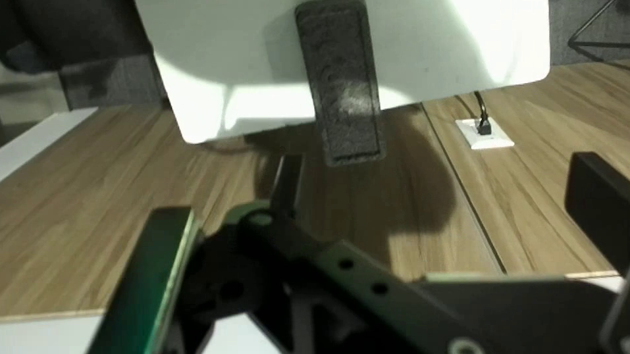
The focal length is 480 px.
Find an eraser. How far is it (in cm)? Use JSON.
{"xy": [340, 80], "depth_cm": 34.5}
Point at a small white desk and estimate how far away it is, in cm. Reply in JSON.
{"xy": [222, 28], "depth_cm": 36.4}
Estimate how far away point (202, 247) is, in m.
0.107
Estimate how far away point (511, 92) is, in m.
1.237
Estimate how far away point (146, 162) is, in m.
1.022
